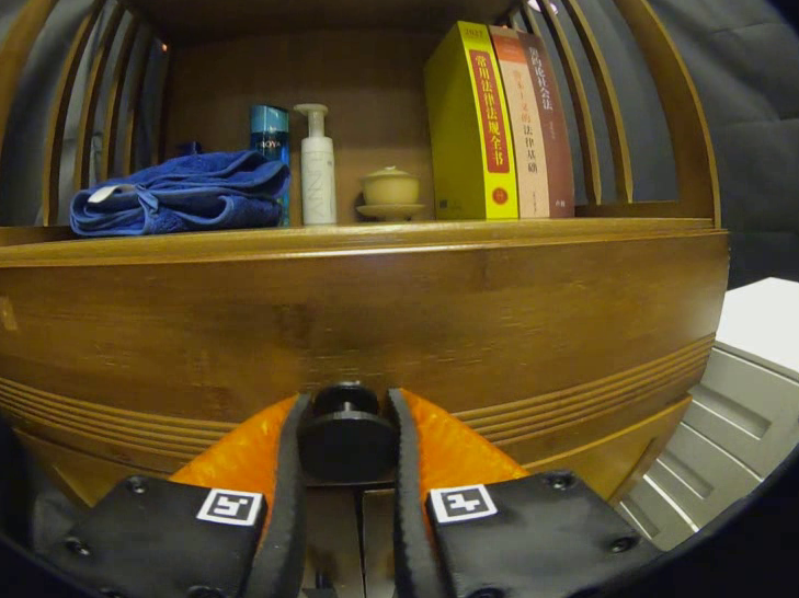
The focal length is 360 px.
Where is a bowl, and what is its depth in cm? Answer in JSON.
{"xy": [388, 186], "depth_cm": 44.6}
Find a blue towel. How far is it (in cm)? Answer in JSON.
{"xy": [207, 190], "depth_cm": 25.4}
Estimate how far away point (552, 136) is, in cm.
36.0
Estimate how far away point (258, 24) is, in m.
0.47
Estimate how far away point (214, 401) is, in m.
0.14
